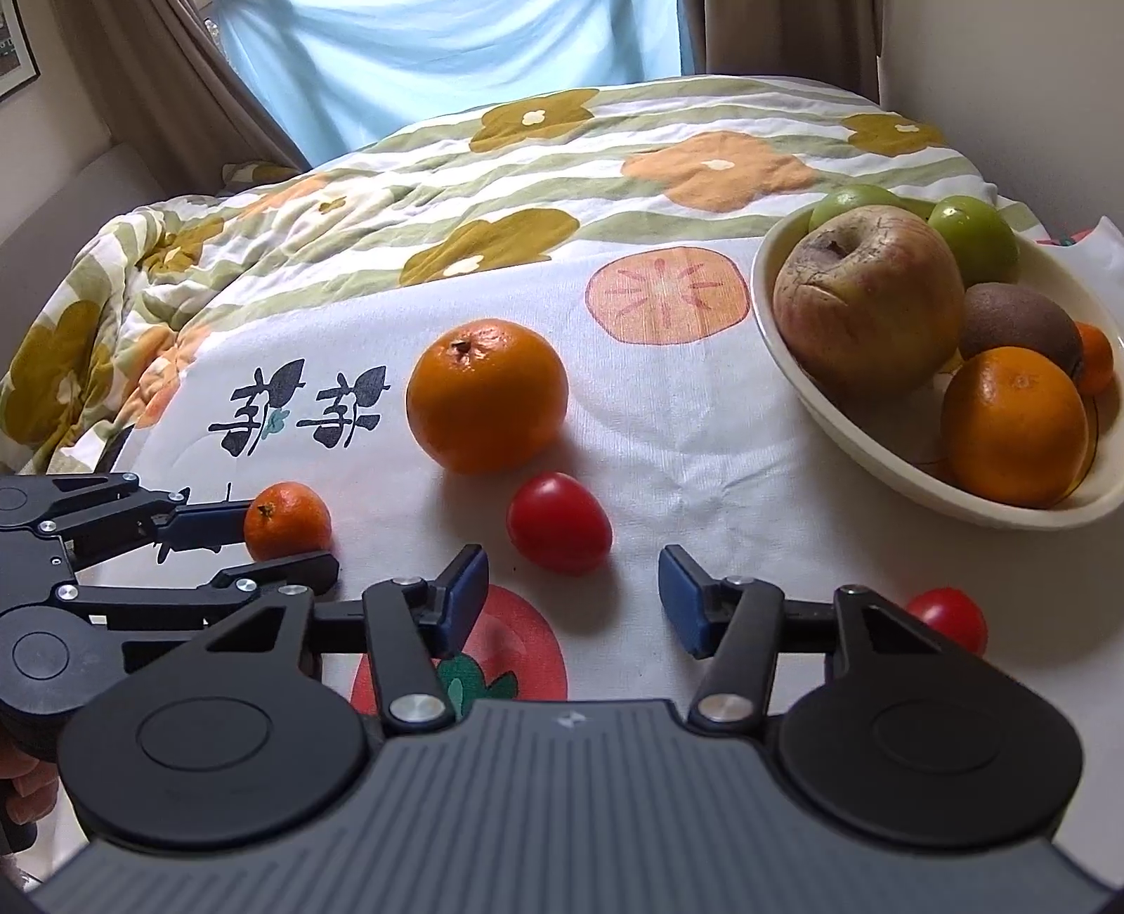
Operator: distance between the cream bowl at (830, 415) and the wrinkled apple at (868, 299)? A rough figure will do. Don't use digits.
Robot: Four centimetres.
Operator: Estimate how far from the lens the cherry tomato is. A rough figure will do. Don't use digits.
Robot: Sixteen centimetres.
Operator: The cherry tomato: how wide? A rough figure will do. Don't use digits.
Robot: Four centimetres.
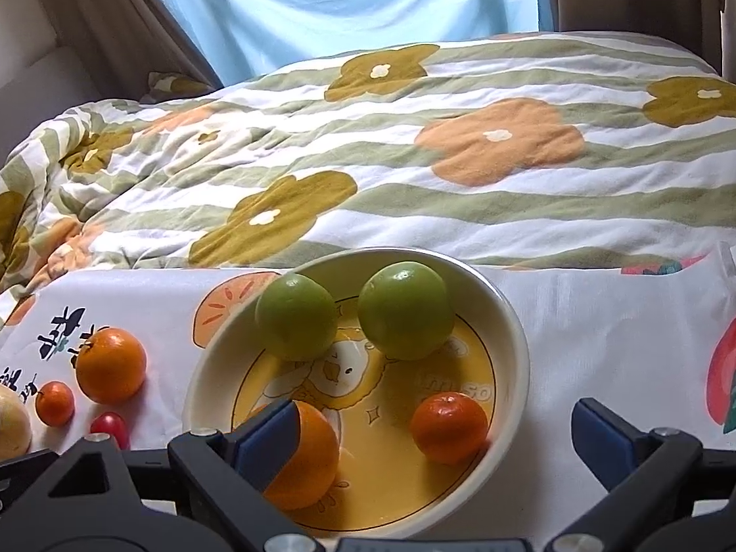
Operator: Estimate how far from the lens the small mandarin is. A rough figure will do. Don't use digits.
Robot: Twenty-two centimetres.
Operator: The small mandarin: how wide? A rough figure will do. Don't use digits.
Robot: Four centimetres.
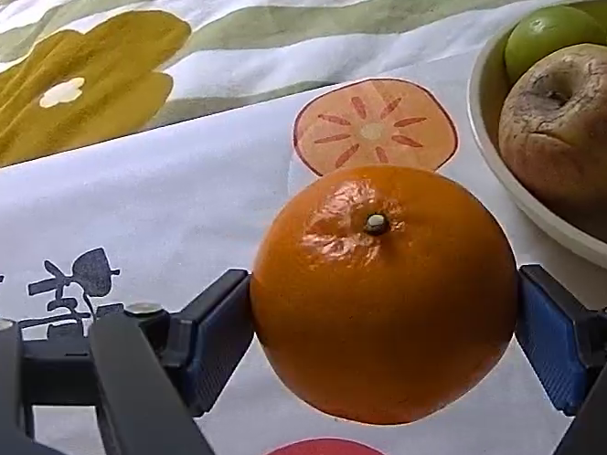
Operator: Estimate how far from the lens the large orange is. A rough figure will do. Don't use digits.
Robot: Twelve centimetres.
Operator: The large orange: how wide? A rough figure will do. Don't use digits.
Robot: Five centimetres.
